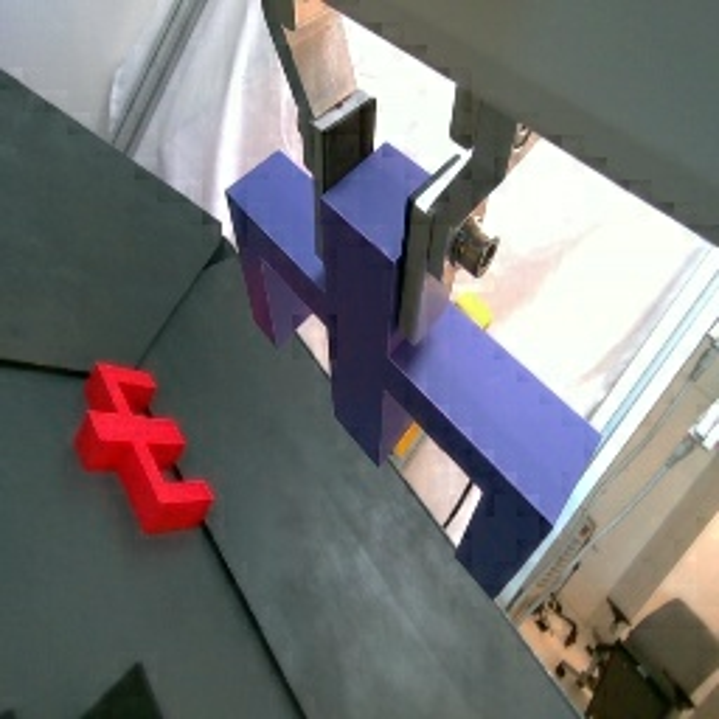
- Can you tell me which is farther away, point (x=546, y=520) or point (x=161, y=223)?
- Point (x=161, y=223) is the farther one.
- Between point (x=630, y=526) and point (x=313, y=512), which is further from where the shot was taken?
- I'd go with point (x=630, y=526).
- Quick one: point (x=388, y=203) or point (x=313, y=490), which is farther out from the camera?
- Point (x=313, y=490) lies farther out.
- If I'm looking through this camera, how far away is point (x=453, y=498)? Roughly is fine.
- Estimated at 580 millimetres.
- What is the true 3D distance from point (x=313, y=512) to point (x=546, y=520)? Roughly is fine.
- 377 millimetres or so.
